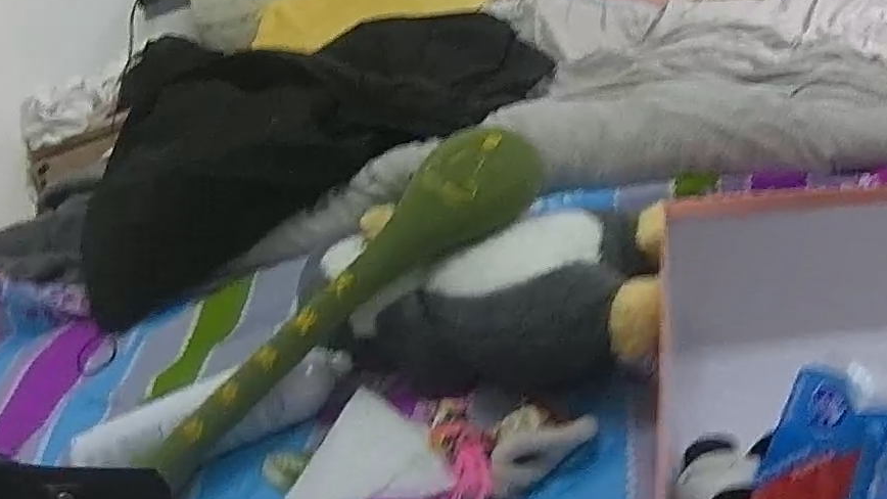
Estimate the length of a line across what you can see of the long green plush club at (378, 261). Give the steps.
Physical span ≈ 31.4 cm
Opposite edges: (196, 409), (527, 142)
Apparent span = √((527 - 196)² + (409 - 142)²) = 425 px
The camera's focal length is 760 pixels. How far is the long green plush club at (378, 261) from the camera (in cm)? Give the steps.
Distance from the camera = focal length × physical span / apparent span = 760 × 31.4 / 425 = 56.2 cm
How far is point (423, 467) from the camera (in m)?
0.494
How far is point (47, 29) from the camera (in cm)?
176.3
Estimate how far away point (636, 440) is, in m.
0.493
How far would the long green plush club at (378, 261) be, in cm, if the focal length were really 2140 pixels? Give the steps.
Distance from the camera = focal length × physical span / apparent span = 2140 × 31.4 / 425 = 158.1 cm
